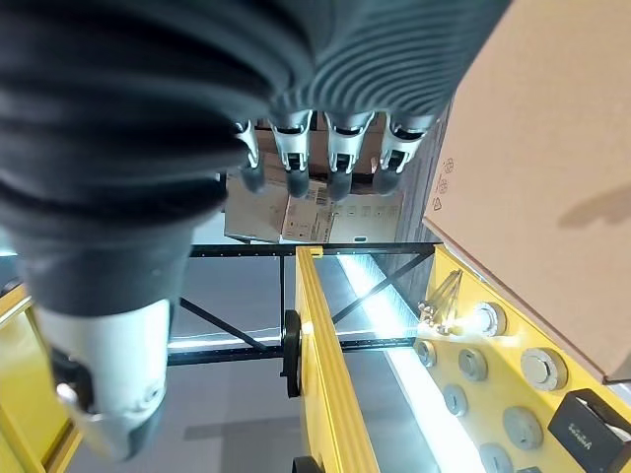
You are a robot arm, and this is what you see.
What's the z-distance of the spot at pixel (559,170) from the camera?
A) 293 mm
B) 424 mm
A
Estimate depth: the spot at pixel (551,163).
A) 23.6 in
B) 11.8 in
B
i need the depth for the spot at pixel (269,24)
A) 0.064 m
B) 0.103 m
A
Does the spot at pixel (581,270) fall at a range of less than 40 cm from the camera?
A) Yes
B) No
A
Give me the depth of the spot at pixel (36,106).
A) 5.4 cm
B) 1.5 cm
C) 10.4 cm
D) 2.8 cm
A
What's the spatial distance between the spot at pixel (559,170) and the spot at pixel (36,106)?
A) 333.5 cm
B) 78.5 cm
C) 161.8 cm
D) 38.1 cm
D
